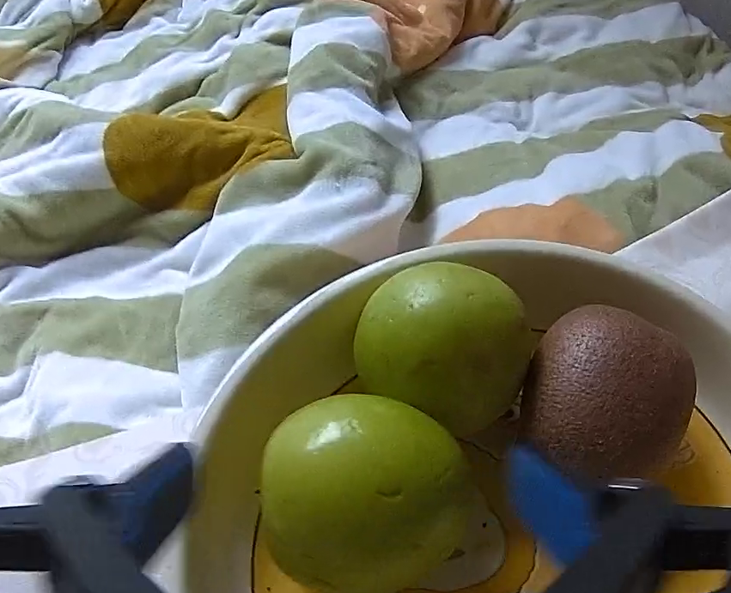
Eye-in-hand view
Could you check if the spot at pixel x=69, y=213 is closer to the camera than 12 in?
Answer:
No
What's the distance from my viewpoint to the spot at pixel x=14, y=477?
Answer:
8.2 in
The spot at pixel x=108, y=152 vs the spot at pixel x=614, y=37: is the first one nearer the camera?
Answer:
Yes
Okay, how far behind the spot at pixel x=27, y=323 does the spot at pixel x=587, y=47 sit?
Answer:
8.5 in
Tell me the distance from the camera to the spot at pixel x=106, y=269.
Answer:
19.5 in
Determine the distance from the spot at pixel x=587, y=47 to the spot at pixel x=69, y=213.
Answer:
22.6 in
